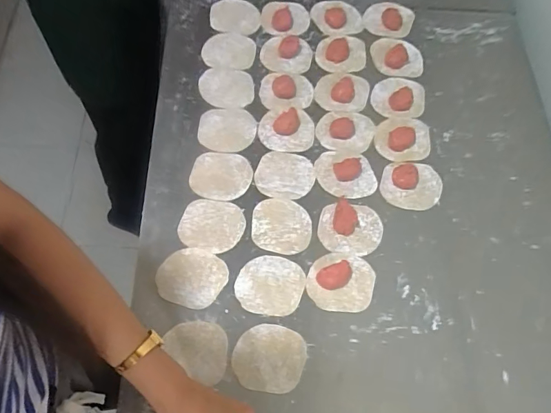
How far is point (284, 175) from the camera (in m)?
0.618
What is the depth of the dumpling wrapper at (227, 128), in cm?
64.7
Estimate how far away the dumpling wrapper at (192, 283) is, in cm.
55.3
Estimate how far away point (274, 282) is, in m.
0.550
